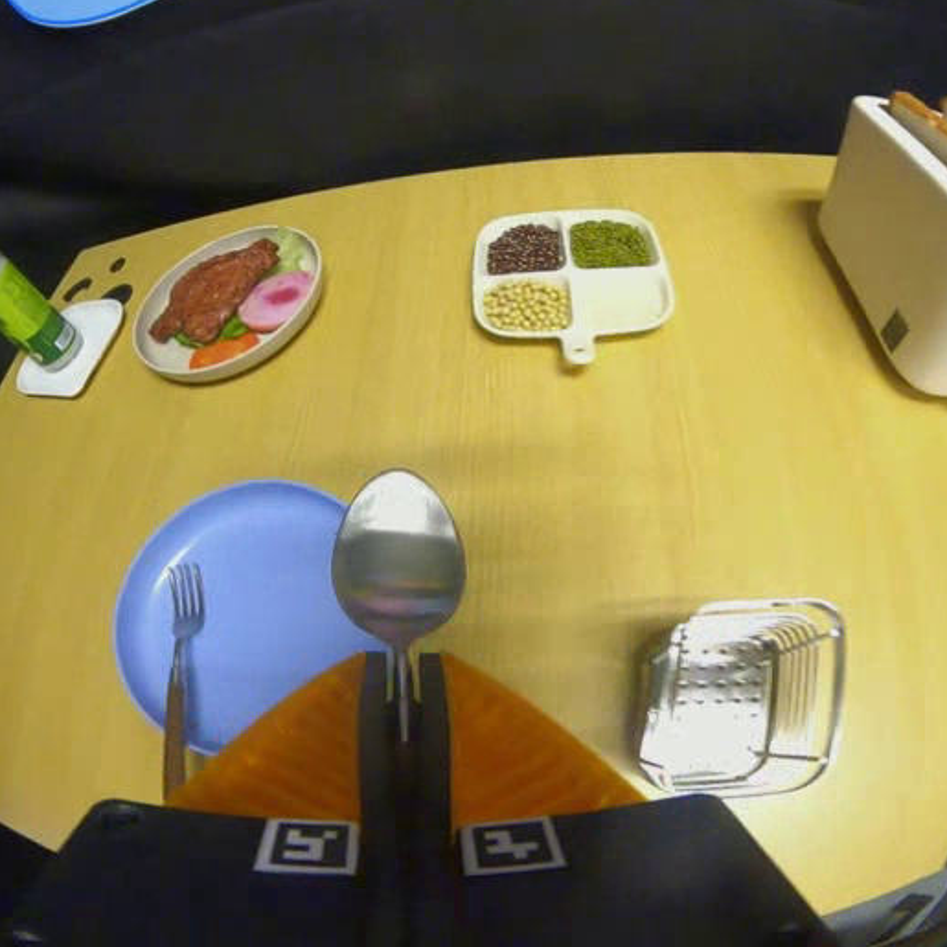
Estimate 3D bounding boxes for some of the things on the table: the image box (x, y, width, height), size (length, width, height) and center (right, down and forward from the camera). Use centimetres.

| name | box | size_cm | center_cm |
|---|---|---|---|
| white divided tray | [471, 210, 204, 156] | [15.8, 14.1, 1.9] | [8.4, -14.9, 45.5] |

